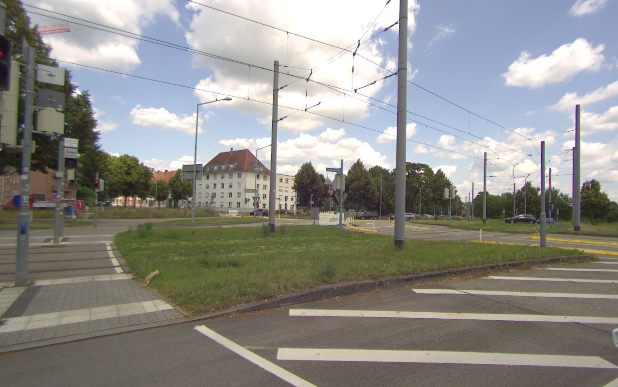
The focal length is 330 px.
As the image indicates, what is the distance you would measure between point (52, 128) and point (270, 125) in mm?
11915

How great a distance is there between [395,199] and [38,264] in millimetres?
9349

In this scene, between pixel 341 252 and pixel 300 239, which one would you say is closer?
pixel 341 252

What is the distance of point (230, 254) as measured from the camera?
8.58 meters

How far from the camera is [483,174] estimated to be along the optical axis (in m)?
42.7

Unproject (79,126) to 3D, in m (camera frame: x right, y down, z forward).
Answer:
(-15.72, -4.42, 22.71)

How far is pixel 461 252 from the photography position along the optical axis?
855cm

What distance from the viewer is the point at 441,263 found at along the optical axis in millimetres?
7177

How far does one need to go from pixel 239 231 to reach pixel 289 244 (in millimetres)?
5576

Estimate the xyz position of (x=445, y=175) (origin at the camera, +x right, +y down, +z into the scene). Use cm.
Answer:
(3072, -397, 7510)

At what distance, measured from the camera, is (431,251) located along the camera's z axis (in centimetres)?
874

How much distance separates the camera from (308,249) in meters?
10.0

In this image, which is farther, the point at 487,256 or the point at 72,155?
the point at 72,155

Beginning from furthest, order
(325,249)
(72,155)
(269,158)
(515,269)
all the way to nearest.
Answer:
(269,158)
(72,155)
(325,249)
(515,269)

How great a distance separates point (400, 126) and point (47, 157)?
1086 inches

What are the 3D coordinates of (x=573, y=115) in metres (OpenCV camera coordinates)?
(18.75, -5.28, 23.80)

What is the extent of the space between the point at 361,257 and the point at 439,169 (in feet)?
245

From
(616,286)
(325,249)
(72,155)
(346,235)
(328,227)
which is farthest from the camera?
(328,227)

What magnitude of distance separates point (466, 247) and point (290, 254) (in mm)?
5180

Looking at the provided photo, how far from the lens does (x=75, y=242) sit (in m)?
11.2

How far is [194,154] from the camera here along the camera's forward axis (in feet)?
89.5

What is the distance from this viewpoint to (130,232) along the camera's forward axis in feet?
46.5

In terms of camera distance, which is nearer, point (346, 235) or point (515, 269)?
point (515, 269)
